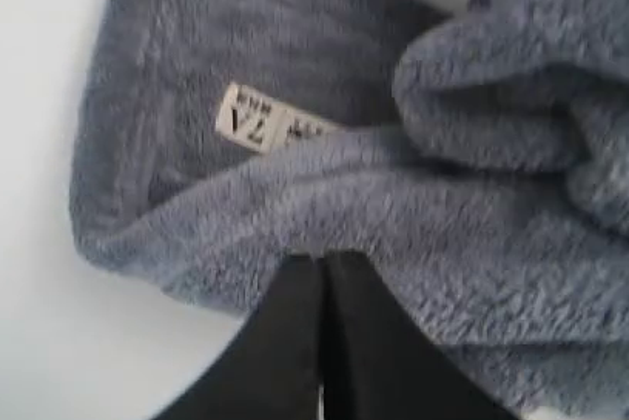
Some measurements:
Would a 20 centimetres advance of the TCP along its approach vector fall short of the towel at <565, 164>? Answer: no
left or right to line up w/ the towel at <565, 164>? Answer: right
